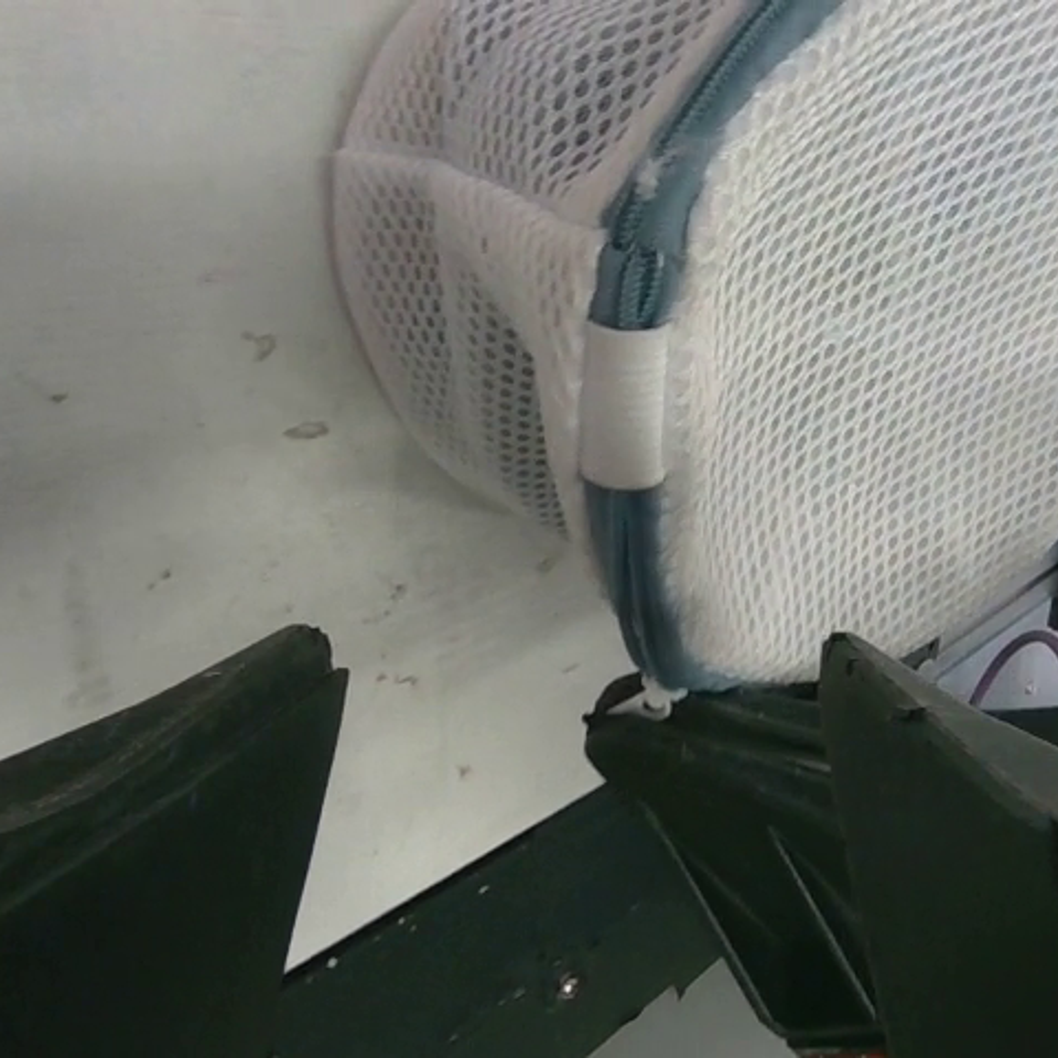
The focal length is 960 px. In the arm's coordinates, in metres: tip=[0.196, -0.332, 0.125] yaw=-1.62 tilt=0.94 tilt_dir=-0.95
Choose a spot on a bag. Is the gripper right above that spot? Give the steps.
Bag: at (770, 247)
Going straight down, the gripper lands at: (233, 496)
Error right in the picture ≈ 0.029 m
Error up in the picture ≈ 0.060 m
Picture right, in the arm's axes = (cos(yaw), sin(yaw)) = (cos(-1.62), sin(-1.62)) = (-0.049, -0.999)
Picture up, in the arm's axes = (-sin(yaw), cos(yaw)) = (0.999, -0.049)
Move = error right × picture right + error up × picture up = 0.029 × (-0.049, -0.999) + 0.060 × (0.999, -0.049) = (0.059, -0.032) m
Goal = tip + move = (0.196, -0.332) + (0.059, -0.032) = (0.255, -0.364) m
Distance to move = √(0.059² + (-0.032)²) = 0.067 m
Lined up (within 0.02 m)? 0.067 ≥ 0.02, so no
